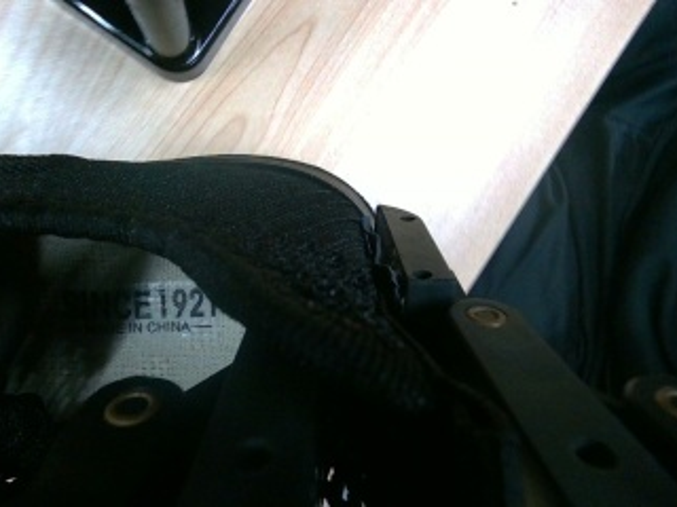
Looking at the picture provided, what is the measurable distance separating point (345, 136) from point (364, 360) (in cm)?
14.5

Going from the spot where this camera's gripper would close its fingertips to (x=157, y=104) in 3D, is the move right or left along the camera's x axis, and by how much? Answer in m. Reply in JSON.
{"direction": "left", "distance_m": 0.080}

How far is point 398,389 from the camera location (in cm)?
6.7

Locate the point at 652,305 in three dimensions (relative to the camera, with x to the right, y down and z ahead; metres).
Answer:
(0.189, 0.031, 0.278)

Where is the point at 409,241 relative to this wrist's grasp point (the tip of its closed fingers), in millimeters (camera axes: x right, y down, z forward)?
(8, -5, -12)

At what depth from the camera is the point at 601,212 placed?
0.313 meters

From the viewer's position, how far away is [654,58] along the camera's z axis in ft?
1.092

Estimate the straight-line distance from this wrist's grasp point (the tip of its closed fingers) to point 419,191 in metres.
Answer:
0.105

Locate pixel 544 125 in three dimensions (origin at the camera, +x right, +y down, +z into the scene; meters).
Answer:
(0.097, -0.060, 0.218)

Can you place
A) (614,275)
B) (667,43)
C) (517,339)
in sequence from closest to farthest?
(517,339) → (614,275) → (667,43)

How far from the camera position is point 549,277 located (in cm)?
30.8

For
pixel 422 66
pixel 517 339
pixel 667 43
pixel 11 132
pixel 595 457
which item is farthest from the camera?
pixel 667 43

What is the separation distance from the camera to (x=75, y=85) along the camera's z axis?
6.87 inches

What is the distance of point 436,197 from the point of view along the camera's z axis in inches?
8.26

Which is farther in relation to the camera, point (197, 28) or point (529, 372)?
point (197, 28)

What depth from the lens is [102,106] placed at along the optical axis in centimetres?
17.7

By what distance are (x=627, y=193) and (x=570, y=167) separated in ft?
0.131

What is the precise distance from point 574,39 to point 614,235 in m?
0.146

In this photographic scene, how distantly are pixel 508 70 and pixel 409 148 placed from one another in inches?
2.36

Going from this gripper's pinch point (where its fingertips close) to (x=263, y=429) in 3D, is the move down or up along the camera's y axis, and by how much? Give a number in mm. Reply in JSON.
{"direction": "down", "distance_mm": 21}

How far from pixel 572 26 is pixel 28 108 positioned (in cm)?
23.8

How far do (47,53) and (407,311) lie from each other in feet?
0.570

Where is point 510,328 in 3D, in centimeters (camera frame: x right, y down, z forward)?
(2.9, 1.3, 7.8)

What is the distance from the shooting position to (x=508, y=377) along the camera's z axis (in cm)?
6.6

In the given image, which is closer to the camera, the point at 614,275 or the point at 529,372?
the point at 529,372

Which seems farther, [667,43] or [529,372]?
[667,43]

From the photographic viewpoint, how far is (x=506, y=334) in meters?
0.076
